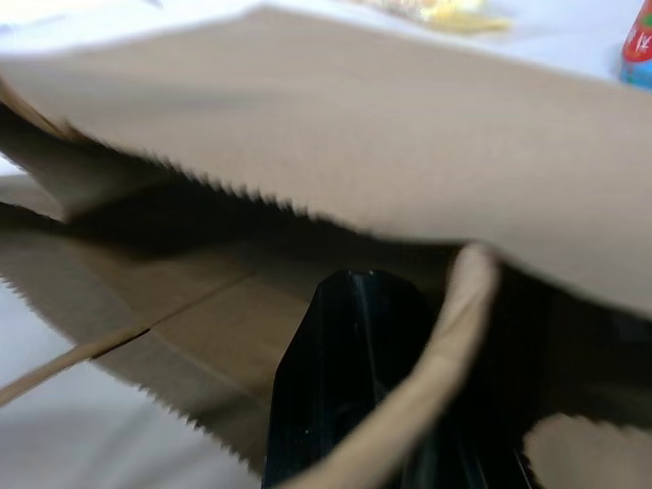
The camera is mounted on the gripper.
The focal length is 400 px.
So how far away from us is pixel <429, 379> in this picture? Round it. Use a full sentence.
=> Looking through the camera, pixel <429, 379> is about 7 cm away.
how far is it pixel <429, 379> to pixel <354, 456>
Round it. Use a full sentence.
=> The straight-line distance between pixel <429, 379> and pixel <354, 456> is 2 cm.
Guess how far pixel <354, 456> is from the lens. Round it. Use a full sentence.
=> Pixel <354, 456> lies at roughly 6 cm from the camera.
